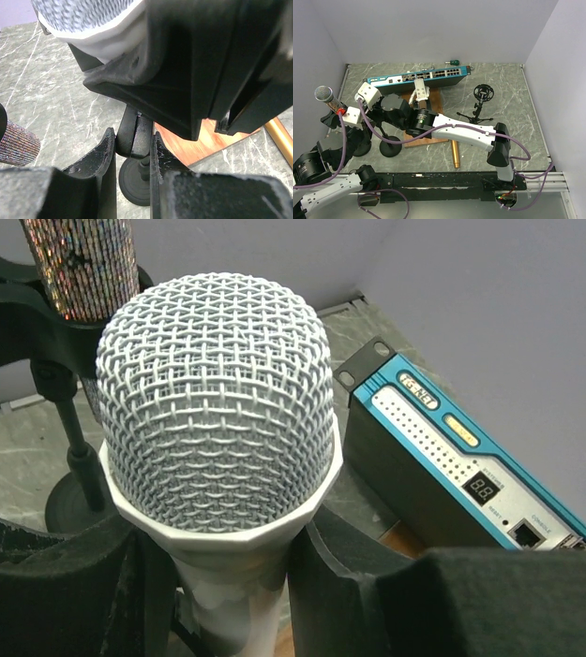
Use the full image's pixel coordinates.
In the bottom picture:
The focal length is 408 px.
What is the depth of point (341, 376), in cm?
28.5
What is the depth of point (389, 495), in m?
0.455
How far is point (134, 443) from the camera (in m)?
0.072
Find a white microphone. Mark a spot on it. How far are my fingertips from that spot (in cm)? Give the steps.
Where the fingertips would meet: at (232, 481), depth ≈ 14.9 cm
White microphone: at (216, 424), depth ≈ 6.6 cm
Forward = object depth - fingertip depth = 6.6 - 14.9 = -8.3 cm
Right of the fingertips ≈ 0.1 cm
Down from the fingertips ≈ -2.0 cm
Distance = √(forward² + right² + down²) = √((-8.3)² + 0.1² + (-2.0)²) = 8.5 cm
